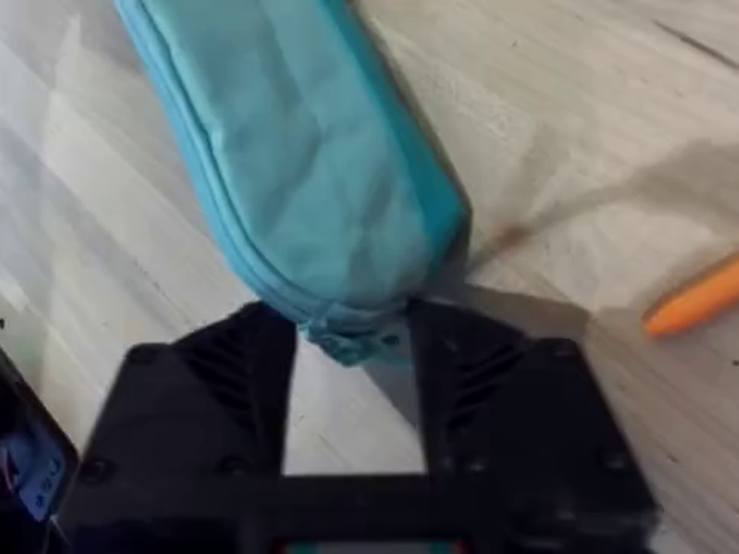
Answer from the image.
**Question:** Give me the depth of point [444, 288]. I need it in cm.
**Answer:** 23.6 centimetres.

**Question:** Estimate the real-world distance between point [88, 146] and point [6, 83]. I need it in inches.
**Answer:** 3.8 inches.

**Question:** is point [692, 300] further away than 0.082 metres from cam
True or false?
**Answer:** True.

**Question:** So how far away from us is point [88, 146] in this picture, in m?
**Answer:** 0.337 metres.

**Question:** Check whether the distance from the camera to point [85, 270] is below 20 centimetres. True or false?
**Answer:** False.

